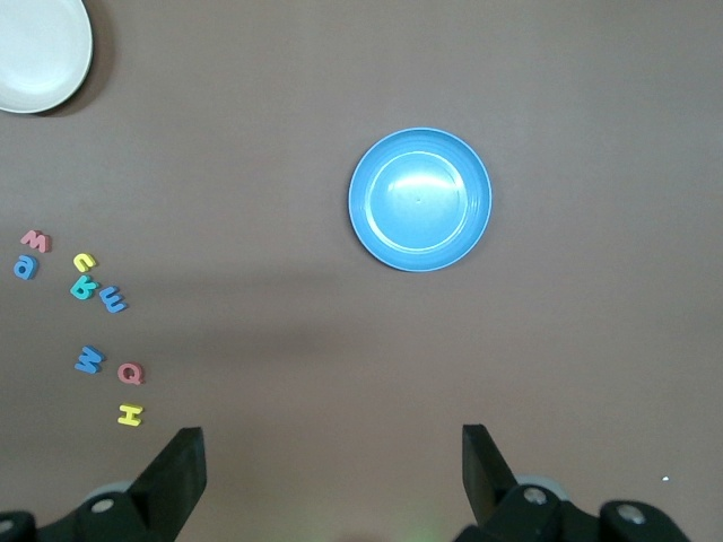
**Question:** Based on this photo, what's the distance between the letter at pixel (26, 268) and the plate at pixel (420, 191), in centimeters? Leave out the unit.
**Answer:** 58.3

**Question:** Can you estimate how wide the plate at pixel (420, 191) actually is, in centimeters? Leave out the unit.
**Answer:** 19.4

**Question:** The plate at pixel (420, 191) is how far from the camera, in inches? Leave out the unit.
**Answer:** 24.2

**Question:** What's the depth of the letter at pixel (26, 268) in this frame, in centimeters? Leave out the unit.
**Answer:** 63.2

